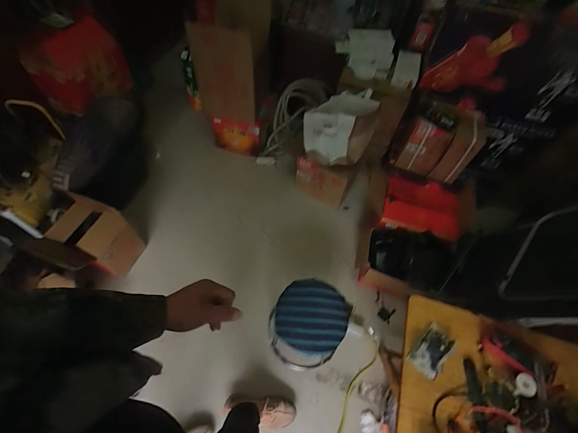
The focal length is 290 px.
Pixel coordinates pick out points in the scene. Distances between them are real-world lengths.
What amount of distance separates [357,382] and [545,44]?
155.1cm

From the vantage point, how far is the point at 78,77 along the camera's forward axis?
1.423 m

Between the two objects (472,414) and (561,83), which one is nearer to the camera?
(472,414)

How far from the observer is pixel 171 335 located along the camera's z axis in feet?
4.494

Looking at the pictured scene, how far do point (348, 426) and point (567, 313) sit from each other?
0.918 m

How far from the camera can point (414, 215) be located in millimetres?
1417

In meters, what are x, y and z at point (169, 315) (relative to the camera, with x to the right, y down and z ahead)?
(-0.179, 0.148, 0.432)

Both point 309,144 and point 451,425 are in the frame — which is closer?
point 451,425

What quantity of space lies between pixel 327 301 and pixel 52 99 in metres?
1.618

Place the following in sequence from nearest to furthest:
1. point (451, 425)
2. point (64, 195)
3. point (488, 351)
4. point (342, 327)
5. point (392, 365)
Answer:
point (451, 425)
point (488, 351)
point (342, 327)
point (392, 365)
point (64, 195)

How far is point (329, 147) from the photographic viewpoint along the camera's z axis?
4.821ft

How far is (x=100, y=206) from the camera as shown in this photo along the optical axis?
1306mm

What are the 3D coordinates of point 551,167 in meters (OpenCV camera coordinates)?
(1.289, -0.241, 1.415)

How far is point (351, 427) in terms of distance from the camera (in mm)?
1217

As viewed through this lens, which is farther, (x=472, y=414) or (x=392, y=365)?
(x=392, y=365)

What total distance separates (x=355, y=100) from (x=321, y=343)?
3.557 ft

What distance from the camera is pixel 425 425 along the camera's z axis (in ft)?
2.516

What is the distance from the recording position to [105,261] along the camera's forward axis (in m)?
1.232

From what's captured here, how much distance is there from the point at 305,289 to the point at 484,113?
116.6cm

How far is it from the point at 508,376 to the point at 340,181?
1.067m

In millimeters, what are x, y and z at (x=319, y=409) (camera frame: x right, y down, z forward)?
(127, 811, 1211)

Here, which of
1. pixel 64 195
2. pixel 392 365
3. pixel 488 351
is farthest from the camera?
pixel 64 195

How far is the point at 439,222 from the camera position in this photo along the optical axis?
140.1 centimetres
